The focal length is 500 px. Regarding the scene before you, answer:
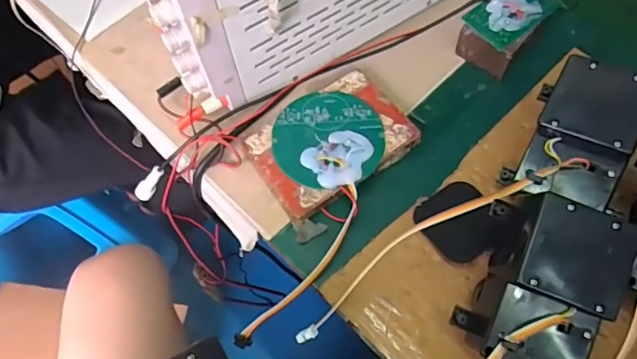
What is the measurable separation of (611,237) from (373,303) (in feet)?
0.50

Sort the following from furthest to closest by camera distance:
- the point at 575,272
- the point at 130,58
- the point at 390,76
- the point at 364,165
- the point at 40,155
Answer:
the point at 40,155 → the point at 390,76 → the point at 130,58 → the point at 364,165 → the point at 575,272

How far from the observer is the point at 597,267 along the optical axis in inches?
11.17

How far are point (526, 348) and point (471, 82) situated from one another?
0.23 m

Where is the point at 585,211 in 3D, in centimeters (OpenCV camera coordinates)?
(15.2, 1.8, 28.5)

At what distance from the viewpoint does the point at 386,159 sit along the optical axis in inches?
15.26

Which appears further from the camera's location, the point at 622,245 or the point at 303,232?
the point at 303,232

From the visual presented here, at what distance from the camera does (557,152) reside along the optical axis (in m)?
0.34

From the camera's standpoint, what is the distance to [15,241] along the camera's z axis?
1169mm

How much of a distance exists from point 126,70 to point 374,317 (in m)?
0.31

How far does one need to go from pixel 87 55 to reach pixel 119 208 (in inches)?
23.02

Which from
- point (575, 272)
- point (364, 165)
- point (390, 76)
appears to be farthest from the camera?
point (390, 76)

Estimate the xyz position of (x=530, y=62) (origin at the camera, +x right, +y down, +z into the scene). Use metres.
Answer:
(0.182, -0.100, 0.428)

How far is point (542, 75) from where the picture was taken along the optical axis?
16.49 inches

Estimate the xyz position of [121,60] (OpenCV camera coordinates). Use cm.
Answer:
(-17.9, -10.8, 45.3)

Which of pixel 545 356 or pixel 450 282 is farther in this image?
pixel 450 282

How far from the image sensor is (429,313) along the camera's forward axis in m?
0.34

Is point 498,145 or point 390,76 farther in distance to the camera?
point 390,76

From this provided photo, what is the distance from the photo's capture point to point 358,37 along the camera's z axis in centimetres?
43.1

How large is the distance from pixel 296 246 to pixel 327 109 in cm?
11.3

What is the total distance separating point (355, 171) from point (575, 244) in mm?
155

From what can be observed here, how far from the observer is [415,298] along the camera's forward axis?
0.35 meters

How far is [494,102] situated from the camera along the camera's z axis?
0.41 meters
